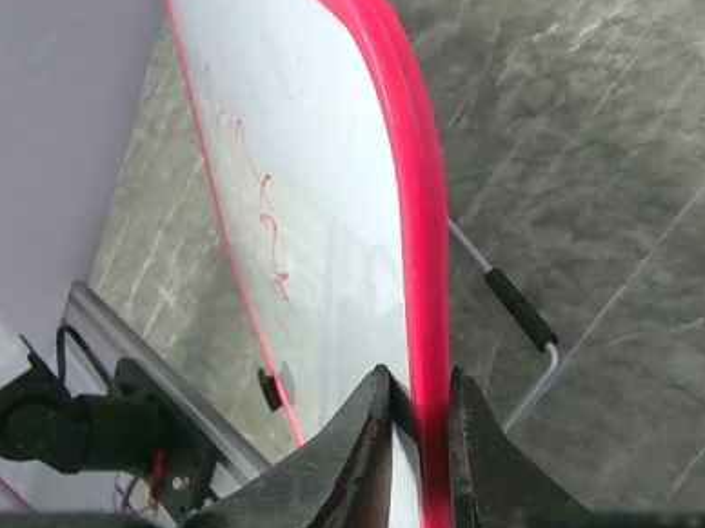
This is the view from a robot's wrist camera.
From where the picture was taken, point [693, 66] is about 30.4 centimeters away.
Judging by eye, point [93, 144] is 82.6 centimeters from the camera.
For point [565, 53] versus point [404, 405], the deeper object is point [565, 53].
Out of point [575, 29] and point [682, 485], closest to the camera is point [682, 485].
A straight line from point [404, 405] to point [473, 156] would be 28.0 centimeters long.
The distance from the camera to point [473, 156] is 40.0 centimeters.
